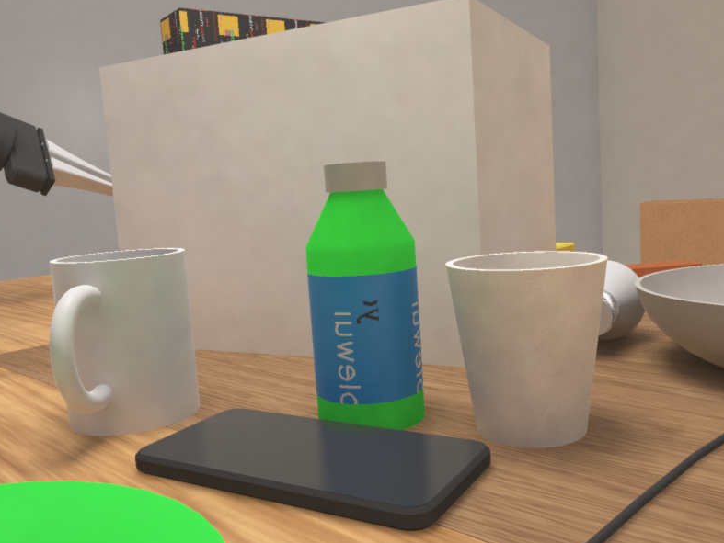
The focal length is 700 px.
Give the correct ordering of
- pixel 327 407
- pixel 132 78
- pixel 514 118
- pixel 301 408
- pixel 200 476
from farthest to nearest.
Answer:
pixel 132 78
pixel 514 118
pixel 301 408
pixel 327 407
pixel 200 476

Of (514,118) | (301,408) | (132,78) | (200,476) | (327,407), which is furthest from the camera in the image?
(132,78)

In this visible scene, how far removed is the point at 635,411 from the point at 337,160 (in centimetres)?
23.6

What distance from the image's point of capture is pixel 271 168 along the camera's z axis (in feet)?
1.571

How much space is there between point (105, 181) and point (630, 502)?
0.746 m

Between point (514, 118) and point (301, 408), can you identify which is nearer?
point (301, 408)

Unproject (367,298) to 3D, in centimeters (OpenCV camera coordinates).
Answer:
(0.2, 1.2, 31.6)

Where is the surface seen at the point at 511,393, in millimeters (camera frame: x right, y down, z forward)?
(63, 51, 292)

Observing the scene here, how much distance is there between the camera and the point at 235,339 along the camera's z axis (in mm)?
515

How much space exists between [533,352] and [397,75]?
0.214 m

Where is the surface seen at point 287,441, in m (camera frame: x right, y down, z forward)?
(-0.032, 0.073, 0.300)

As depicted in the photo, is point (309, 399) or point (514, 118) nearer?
point (309, 399)

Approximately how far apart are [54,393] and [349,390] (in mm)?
218

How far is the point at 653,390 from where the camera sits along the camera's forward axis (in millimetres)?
362

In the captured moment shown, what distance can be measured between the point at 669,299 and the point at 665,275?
0.323 ft

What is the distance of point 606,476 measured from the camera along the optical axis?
0.263 meters

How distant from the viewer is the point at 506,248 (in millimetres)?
464

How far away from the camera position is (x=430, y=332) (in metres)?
0.440

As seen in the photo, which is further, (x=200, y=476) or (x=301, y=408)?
(x=301, y=408)

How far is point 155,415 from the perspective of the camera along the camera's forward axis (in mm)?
353

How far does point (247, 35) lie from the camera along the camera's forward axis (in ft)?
2.490

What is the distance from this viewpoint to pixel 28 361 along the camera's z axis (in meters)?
0.531

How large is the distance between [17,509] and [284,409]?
157 mm
